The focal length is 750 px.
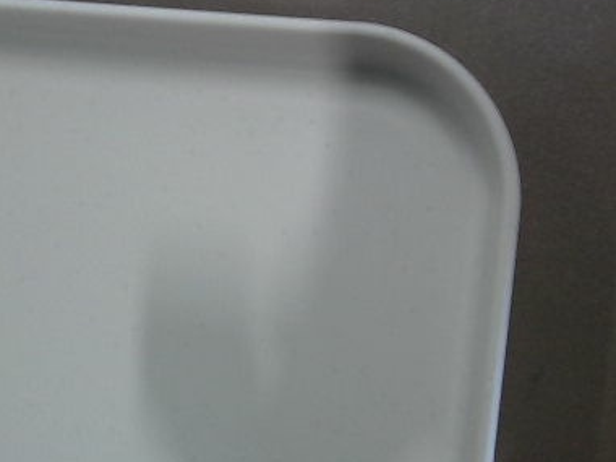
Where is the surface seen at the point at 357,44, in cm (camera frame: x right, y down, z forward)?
(1.0, -4.0, 15.6)

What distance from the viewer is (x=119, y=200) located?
0.168 m

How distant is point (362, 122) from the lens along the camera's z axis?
158 mm

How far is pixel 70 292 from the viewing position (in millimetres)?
170

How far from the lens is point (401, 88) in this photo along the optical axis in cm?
15.6

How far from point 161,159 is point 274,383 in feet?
0.178

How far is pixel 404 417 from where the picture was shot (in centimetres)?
15.6

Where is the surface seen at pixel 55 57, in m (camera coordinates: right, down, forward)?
(-0.058, -0.040, 0.171)

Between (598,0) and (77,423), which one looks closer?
(598,0)

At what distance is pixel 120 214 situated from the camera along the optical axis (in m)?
0.168

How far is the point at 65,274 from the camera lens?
17.1 cm

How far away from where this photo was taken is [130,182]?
0.168 metres

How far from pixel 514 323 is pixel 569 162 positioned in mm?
35

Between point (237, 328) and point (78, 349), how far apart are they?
36mm

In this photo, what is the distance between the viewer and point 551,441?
153 mm

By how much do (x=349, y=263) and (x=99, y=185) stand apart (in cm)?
5.9

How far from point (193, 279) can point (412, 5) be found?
75 mm

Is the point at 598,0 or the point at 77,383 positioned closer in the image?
the point at 598,0

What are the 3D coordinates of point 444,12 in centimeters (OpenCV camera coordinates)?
(2.9, -4.6, 15.5)

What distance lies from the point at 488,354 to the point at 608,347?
24mm
